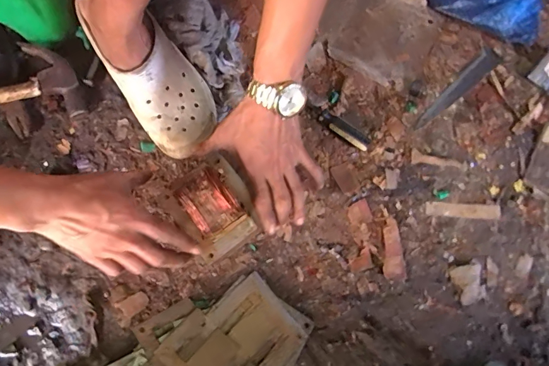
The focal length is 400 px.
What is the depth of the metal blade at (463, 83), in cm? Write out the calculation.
Edges: (416, 129), (495, 52)
Real size ≈ 17.2 cm
Apparent size = √((495 − 416)² + (129 − 52)²) = 110 px
Depth = focal length × real size / apparent size = 400 × 17.2 / 110 = 62.5 cm
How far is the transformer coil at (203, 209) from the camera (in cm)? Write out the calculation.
Edges: (187, 172), (241, 245)
Real size ≈ 10.8 cm
Apparent size = √((241 − 187)² + (245 − 172)²) = 91 px
Depth = focal length × real size / apparent size = 400 × 10.8 / 91 = 47.5 cm
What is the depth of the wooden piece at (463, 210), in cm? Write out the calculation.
Edges: (425, 208), (500, 213)
Real size ≈ 11.1 cm
Apparent size = √((500 − 425)² + (213 − 208)²) = 75 px
Depth = focal length × real size / apparent size = 400 × 11.1 / 75 = 59.2 cm
